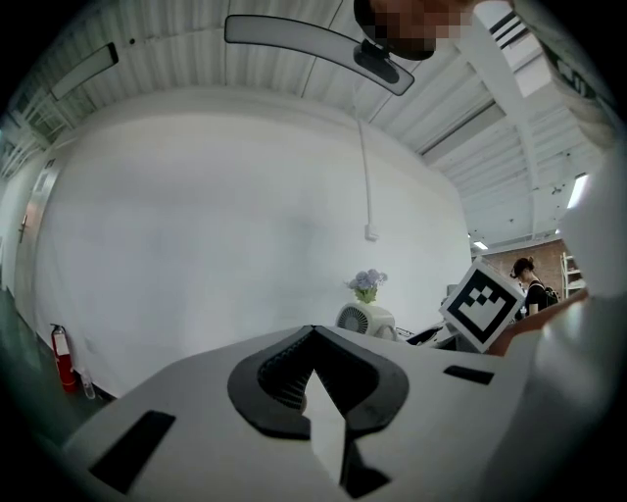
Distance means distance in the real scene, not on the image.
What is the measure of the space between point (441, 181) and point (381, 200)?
1333 millimetres

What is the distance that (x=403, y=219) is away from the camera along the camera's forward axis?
101.4 centimetres

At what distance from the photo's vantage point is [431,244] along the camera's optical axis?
43.18 inches

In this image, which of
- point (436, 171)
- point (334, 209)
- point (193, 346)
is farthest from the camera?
point (436, 171)

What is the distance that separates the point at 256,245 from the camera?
0.669 m

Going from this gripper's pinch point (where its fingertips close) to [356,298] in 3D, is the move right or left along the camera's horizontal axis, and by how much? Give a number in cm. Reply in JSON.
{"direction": "right", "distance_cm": 23.1}

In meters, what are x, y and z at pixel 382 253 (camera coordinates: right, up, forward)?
(0.444, -0.007, 0.892)

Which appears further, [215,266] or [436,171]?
[436,171]

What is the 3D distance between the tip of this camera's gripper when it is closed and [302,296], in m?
0.610

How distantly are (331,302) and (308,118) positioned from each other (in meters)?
1.321

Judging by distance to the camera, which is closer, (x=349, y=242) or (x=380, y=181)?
(x=349, y=242)

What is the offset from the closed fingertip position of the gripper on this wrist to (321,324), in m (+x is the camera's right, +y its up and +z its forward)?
(0.036, -0.308, 0.590)

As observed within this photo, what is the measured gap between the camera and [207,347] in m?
0.518

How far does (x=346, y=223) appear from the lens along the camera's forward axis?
0.842 m

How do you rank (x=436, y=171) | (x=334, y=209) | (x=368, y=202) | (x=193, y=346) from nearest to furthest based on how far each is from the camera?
(x=193, y=346), (x=334, y=209), (x=368, y=202), (x=436, y=171)

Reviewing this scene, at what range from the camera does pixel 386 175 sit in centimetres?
104.4

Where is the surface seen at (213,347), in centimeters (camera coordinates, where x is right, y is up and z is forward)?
(-45.3, -43.2, 52.6)

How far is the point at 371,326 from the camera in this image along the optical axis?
0.201 m

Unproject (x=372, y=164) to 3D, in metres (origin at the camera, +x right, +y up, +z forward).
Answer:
(0.470, 0.696, 1.017)

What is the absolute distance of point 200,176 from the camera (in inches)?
24.62

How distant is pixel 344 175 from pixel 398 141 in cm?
105.3

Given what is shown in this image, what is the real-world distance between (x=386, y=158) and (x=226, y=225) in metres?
1.351

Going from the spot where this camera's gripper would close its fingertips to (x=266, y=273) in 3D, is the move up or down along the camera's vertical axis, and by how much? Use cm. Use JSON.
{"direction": "down", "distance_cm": 4.2}

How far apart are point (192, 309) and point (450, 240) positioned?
7.076ft

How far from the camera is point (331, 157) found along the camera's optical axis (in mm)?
900

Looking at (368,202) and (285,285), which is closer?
(285,285)

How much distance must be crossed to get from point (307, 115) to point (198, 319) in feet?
4.961
